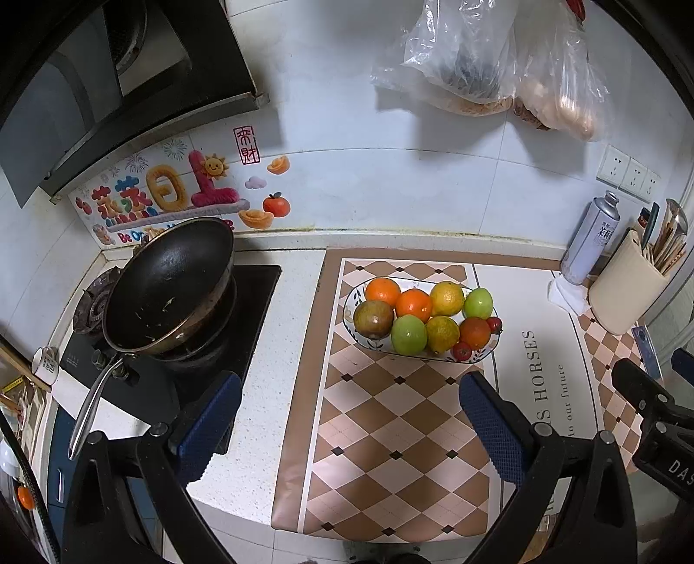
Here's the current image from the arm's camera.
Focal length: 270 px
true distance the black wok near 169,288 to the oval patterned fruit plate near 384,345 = 45.6 cm.
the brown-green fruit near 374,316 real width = 6.2 cm.
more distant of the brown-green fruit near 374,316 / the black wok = The black wok.
